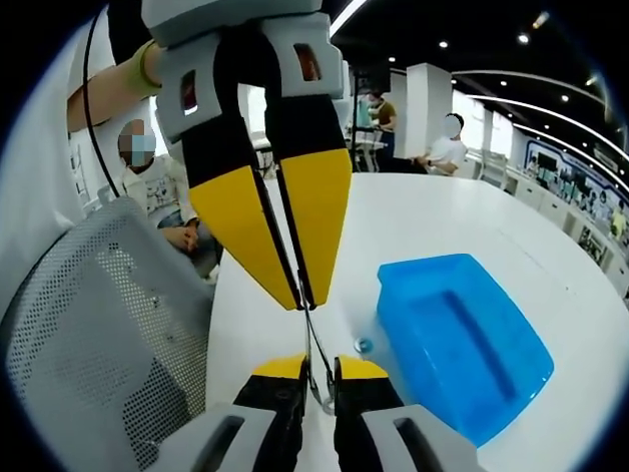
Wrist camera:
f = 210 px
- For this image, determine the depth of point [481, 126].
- It's about 3.69 m away.
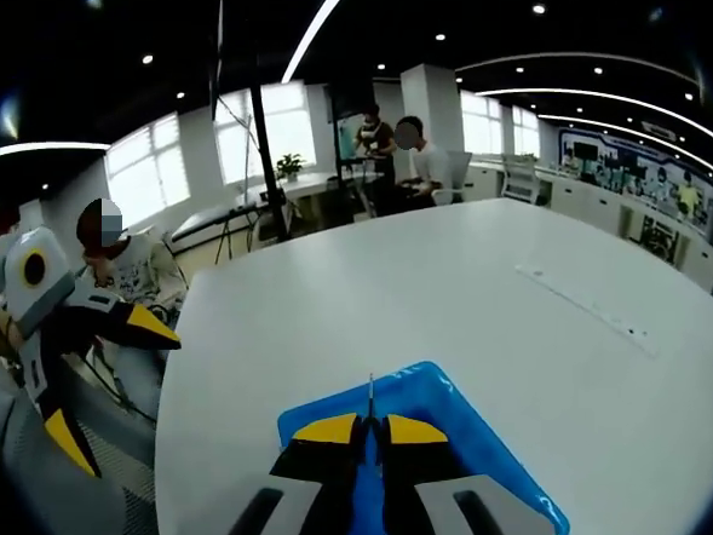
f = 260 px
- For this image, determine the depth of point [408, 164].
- It's about 4.15 m away.
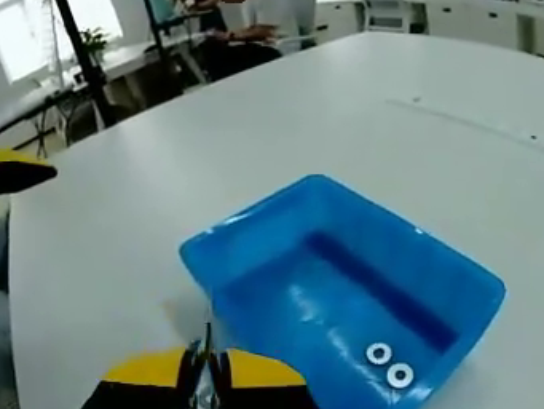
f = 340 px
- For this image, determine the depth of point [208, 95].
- It's about 0.69 m away.
